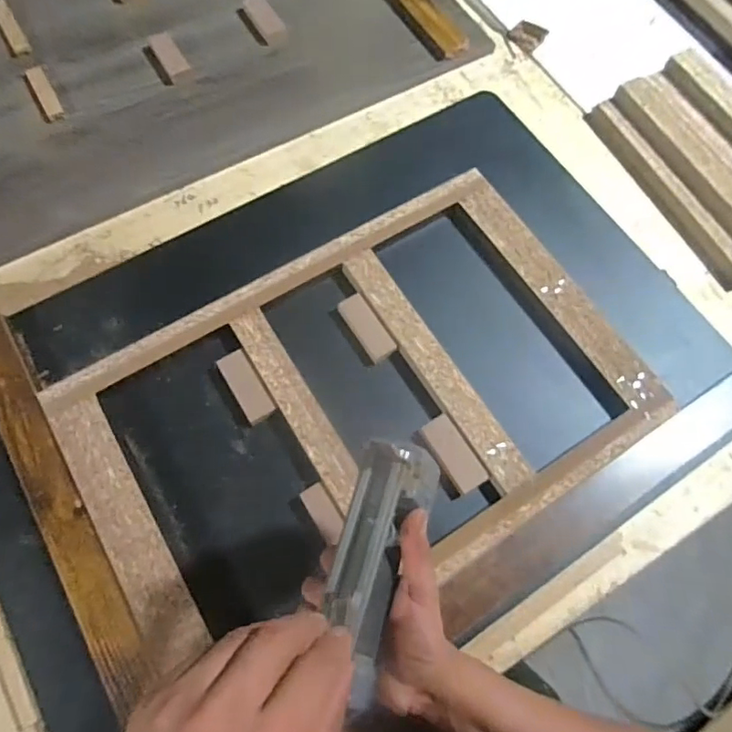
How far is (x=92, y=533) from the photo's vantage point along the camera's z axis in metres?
0.500

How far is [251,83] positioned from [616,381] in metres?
0.630

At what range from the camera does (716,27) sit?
809 mm

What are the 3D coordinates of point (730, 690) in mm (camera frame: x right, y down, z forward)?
(845, 752, 1221)

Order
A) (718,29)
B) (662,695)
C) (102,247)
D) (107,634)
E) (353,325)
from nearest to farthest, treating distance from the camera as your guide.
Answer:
(107,634), (353,325), (102,247), (718,29), (662,695)

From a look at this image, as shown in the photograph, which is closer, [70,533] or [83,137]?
[70,533]

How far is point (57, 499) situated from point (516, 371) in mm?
512

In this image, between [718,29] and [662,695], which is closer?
[718,29]

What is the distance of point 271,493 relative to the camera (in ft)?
1.779

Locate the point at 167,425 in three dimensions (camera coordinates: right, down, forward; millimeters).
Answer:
(-209, 63, 555)

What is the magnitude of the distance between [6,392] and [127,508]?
0.186 meters

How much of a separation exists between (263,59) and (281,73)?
33 millimetres

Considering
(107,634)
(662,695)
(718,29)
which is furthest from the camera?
(662,695)

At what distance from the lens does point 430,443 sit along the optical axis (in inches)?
21.80

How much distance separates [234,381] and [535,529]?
1.121ft

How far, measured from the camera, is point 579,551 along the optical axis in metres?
0.529

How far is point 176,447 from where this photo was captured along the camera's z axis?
21.67 inches

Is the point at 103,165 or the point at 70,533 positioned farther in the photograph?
the point at 103,165

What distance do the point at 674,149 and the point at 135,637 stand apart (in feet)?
2.739

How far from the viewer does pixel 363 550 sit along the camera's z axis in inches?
12.03

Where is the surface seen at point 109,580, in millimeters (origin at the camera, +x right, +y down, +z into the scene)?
(-236, 198, 485)

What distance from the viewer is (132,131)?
0.704 metres

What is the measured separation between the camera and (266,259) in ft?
2.256
